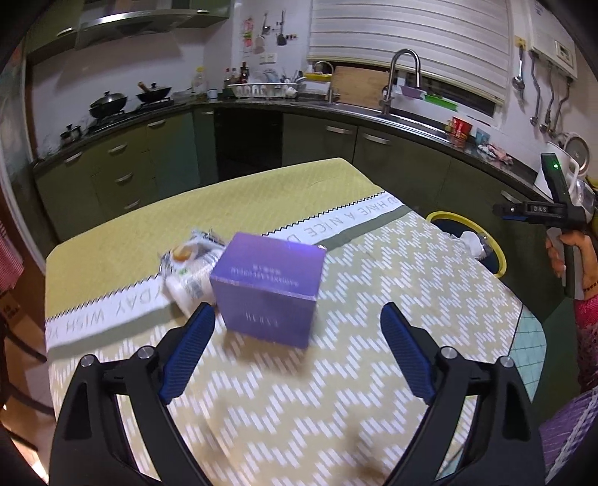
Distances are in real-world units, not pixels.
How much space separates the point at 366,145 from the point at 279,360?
92.3 cm

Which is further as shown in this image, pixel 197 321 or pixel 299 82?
pixel 299 82

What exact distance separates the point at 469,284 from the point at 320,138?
925mm

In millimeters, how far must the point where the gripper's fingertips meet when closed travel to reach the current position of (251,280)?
39

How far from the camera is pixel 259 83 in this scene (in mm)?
1242

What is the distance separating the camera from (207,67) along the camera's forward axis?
1618mm

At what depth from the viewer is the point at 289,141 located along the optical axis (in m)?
1.098

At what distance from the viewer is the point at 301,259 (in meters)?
0.170

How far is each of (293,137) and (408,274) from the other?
3.297 feet

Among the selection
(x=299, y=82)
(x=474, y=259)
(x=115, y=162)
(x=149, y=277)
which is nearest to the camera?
(x=149, y=277)

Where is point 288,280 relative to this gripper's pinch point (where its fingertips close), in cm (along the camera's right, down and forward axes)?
(-0.5, -1.1, 2.4)

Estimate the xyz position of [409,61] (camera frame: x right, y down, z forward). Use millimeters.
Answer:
(705, -1142, 959)

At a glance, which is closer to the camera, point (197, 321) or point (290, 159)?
point (197, 321)

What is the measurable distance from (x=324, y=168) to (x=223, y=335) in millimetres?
390

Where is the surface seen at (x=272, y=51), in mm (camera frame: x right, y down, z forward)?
(-188, -1532, 1340)

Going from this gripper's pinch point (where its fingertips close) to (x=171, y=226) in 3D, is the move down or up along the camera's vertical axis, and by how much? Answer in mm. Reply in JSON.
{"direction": "up", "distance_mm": 62}

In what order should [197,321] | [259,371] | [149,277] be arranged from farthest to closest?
[149,277] → [259,371] → [197,321]

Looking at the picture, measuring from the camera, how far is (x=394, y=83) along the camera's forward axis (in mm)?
1117

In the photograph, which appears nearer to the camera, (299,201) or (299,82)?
(299,201)

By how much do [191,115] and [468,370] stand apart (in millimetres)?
1891

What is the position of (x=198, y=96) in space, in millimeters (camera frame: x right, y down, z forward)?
(-922, -1401, 1700)

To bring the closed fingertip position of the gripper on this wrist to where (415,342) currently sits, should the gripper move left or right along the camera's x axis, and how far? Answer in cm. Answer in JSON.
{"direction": "right", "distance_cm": 4.7}

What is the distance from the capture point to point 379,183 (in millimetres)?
932

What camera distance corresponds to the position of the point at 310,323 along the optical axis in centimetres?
16.2

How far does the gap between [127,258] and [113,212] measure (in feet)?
4.778

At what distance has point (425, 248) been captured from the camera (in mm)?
313

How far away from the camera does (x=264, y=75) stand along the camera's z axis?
4.634 ft
